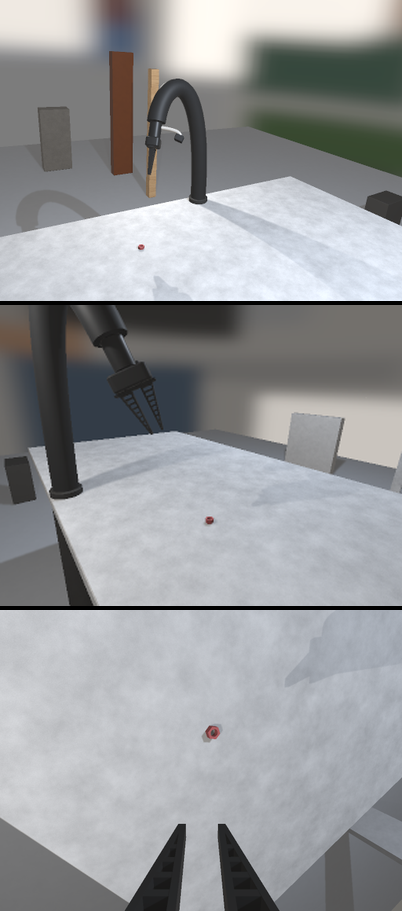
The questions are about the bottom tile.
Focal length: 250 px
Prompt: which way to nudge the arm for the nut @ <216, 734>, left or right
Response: Pretty sure it's right.

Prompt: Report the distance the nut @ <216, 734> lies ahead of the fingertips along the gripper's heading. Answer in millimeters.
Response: Roughly 263 millimeters.

